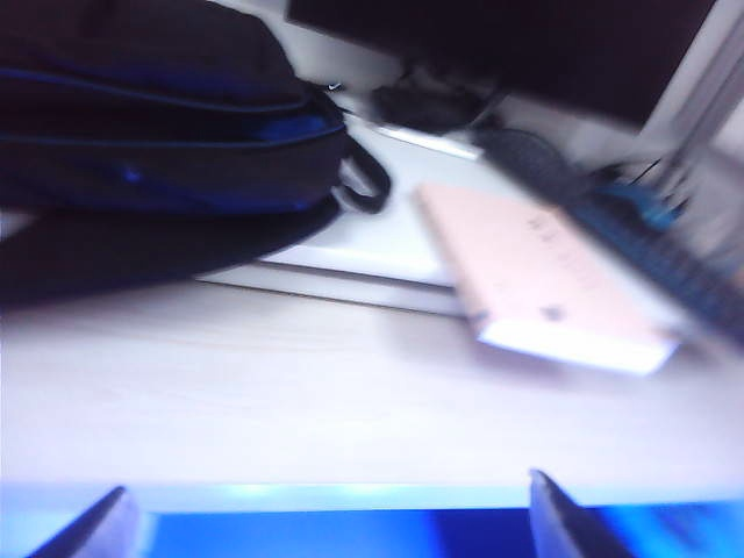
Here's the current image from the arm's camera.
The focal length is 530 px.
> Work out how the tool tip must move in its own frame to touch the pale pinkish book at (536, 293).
Right by 124 mm, down by 125 mm, forward by 284 mm
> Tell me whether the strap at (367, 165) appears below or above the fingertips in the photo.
Above
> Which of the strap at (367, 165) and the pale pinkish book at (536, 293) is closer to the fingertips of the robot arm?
The pale pinkish book
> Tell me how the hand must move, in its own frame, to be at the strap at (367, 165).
Left by 7 mm, down by 61 mm, forward by 405 mm
